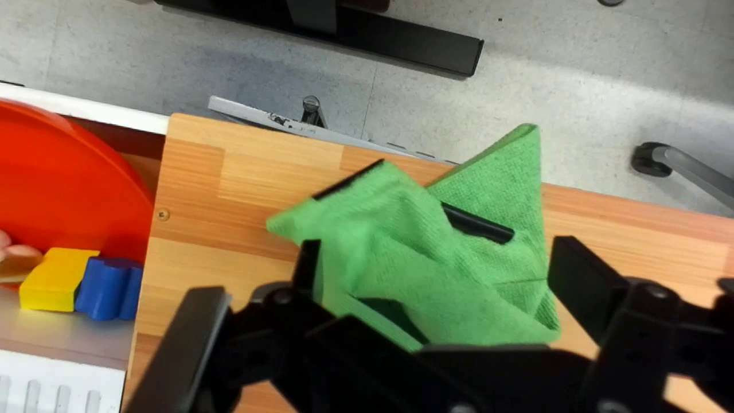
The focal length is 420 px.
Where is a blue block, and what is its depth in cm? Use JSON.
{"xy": [108, 294], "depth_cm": 31.3}
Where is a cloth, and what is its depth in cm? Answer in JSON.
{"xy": [442, 287], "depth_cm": 23.1}
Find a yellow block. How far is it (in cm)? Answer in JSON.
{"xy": [49, 285], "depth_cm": 31.7}
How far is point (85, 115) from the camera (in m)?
0.266
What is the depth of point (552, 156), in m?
0.857
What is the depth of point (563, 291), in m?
0.155
